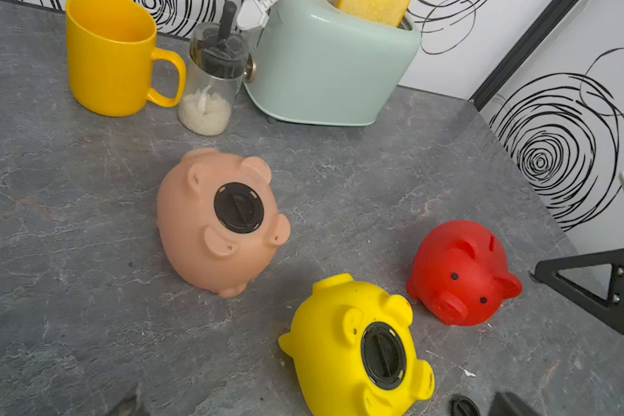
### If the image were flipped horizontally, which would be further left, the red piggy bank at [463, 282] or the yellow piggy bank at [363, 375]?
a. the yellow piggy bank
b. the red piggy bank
b. the red piggy bank

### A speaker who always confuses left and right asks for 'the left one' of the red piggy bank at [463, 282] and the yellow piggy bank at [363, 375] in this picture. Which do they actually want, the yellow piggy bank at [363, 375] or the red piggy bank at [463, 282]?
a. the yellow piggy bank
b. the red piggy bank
b. the red piggy bank

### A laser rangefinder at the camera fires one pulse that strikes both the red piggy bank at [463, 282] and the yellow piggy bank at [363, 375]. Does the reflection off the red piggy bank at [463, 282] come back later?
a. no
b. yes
b. yes

